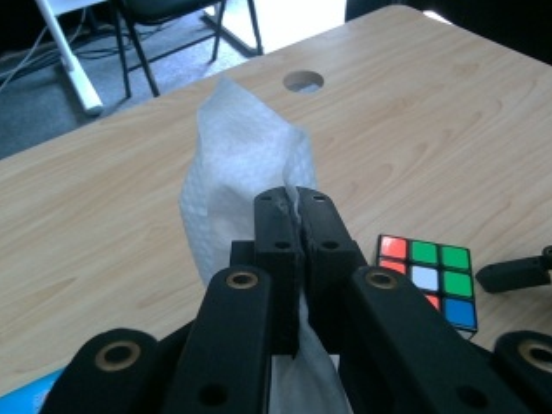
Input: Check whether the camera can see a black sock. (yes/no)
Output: No.
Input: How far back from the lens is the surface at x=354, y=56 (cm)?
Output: 49.4
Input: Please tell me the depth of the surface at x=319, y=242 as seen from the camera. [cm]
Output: 8.2
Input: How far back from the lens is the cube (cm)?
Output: 22.7
